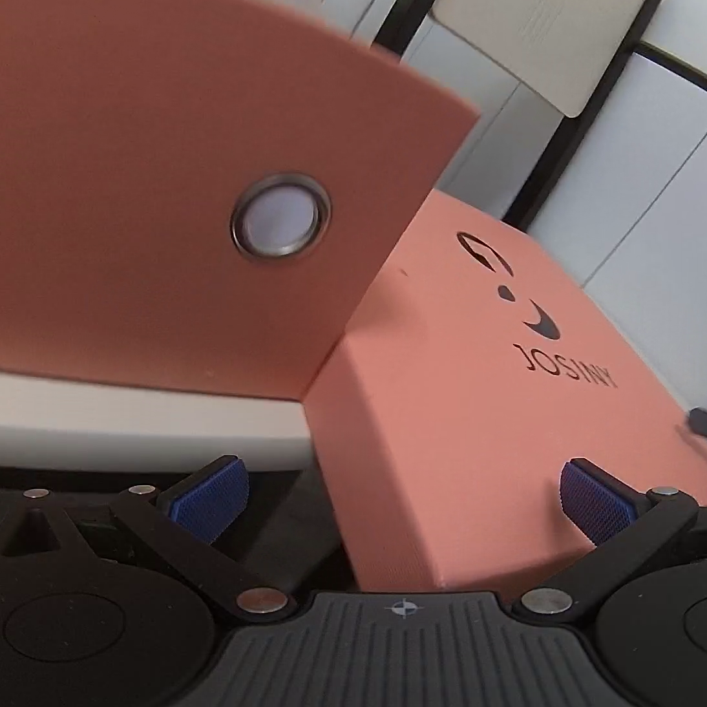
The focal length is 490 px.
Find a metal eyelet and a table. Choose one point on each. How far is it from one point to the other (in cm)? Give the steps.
Metal eyelet: at (280, 223), depth ≈ 11.4 cm
Table: at (84, 416), depth ≈ 11.7 cm
Difference across the image ≈ 8.0 cm
Depth difference = 11.7 − 11.4 = 0.3 cm
Distance = √(difference across the image² + depth difference²) = √(8.0² + 0.3²) = 8.0 cm
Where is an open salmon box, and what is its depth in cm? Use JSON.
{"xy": [117, 183], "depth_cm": 8.6}
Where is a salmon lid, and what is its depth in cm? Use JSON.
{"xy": [473, 402], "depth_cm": 17.1}
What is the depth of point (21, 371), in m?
0.108
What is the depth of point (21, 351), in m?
0.102
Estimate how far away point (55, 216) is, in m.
0.083
